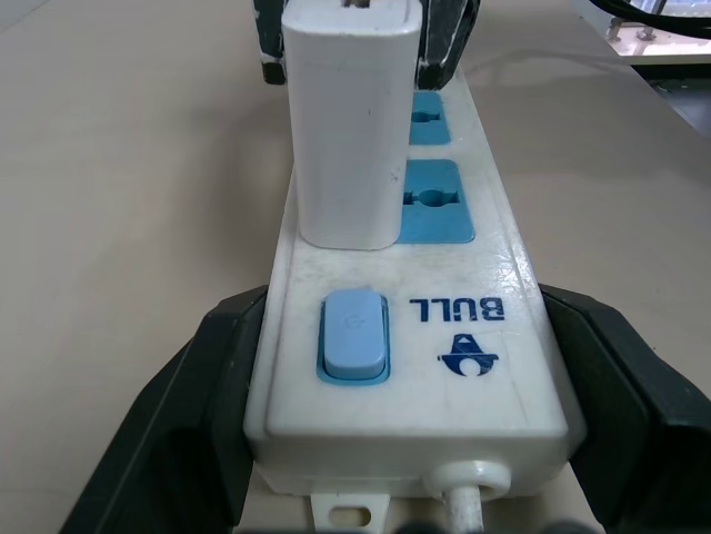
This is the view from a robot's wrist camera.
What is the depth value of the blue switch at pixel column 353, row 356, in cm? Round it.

~8 centimeters

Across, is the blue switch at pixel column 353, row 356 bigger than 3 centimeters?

No

